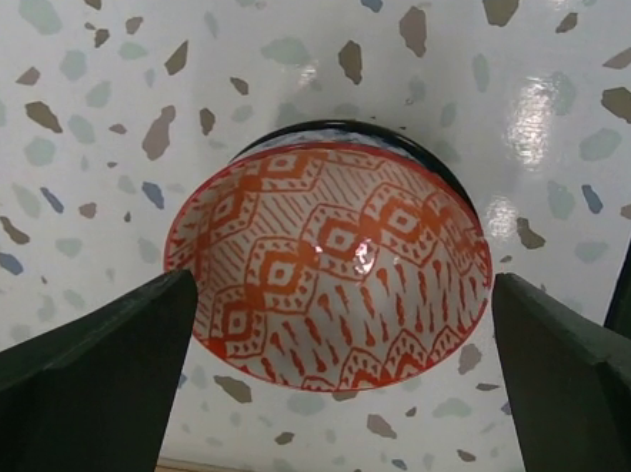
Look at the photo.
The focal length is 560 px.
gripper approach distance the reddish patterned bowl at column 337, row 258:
2.0 inches.
